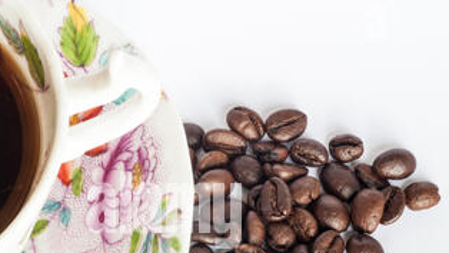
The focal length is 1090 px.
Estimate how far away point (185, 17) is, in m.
0.340
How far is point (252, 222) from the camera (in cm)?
30.0
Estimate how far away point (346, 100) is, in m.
0.335
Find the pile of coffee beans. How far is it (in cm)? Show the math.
Pixel: (293, 213)
Opposite edges: (196, 205), (433, 205)
Size in pixels = 433 - 196 = 237 px
Physical size ≈ 6.7 cm
Distance = focal length · physical size / size in pixels = 1090 · 6.7 / 237 = 30.8 cm
